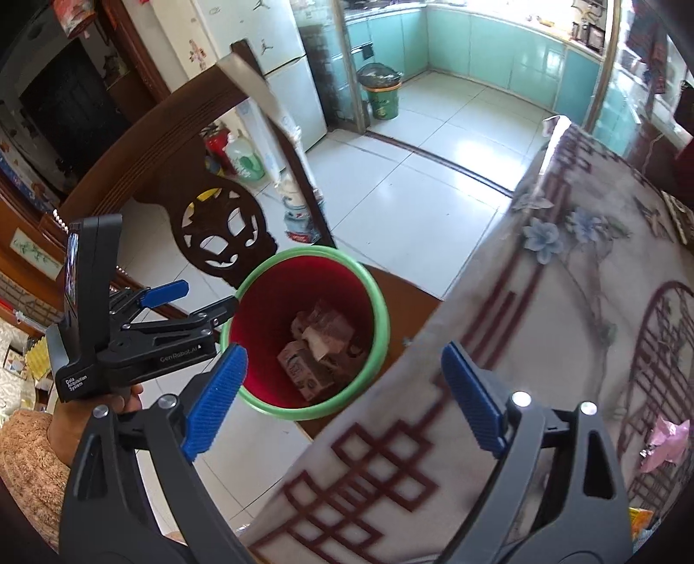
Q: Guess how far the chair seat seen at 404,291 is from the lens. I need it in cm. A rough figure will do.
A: 60
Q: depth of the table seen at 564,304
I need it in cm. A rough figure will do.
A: 21
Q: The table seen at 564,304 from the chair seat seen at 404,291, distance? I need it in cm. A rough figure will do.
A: 40
